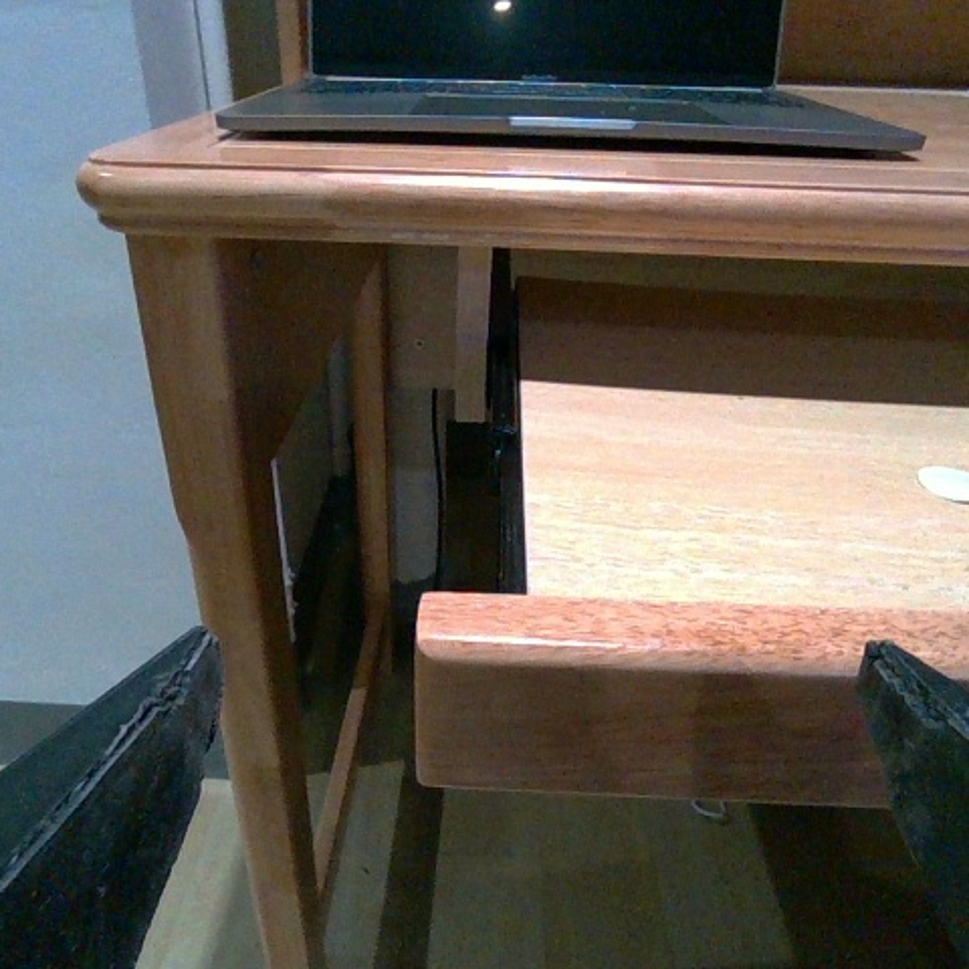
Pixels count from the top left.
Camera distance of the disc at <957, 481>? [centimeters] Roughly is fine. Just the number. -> 28
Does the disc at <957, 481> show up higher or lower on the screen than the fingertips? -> higher
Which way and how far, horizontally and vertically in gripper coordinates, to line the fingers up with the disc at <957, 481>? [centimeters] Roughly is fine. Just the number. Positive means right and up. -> [+16, -6]
